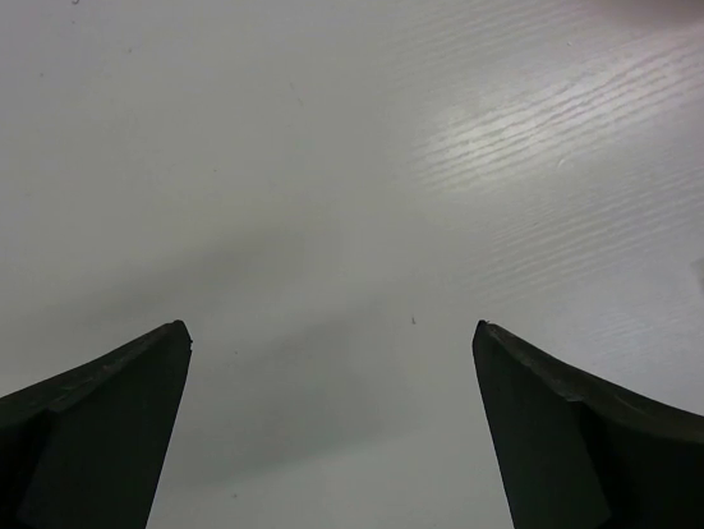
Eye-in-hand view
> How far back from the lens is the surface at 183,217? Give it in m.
approximately 0.271 m
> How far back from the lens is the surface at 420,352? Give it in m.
approximately 0.274 m
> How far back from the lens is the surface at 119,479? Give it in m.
approximately 0.105 m
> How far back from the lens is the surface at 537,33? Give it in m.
approximately 0.252 m
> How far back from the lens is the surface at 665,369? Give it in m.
approximately 0.269 m
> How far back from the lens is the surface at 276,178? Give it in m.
approximately 0.266 m
